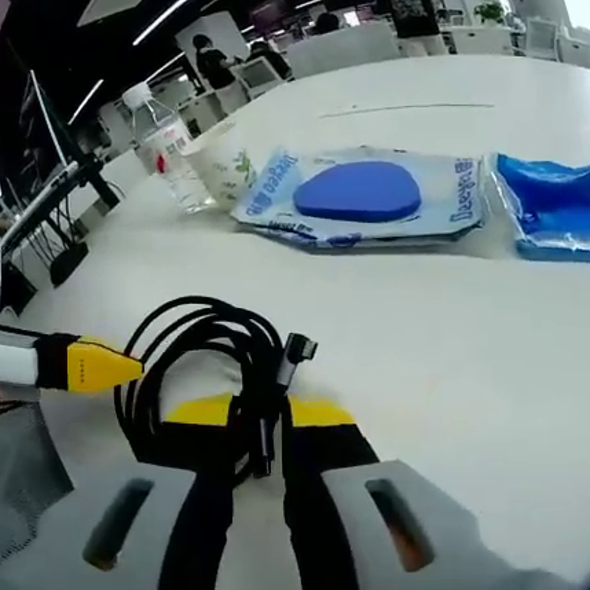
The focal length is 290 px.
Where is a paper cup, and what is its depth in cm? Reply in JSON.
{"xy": [220, 161], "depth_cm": 26.7}
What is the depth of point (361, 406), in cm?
11.7
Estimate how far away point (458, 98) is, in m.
0.305
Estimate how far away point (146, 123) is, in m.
0.285
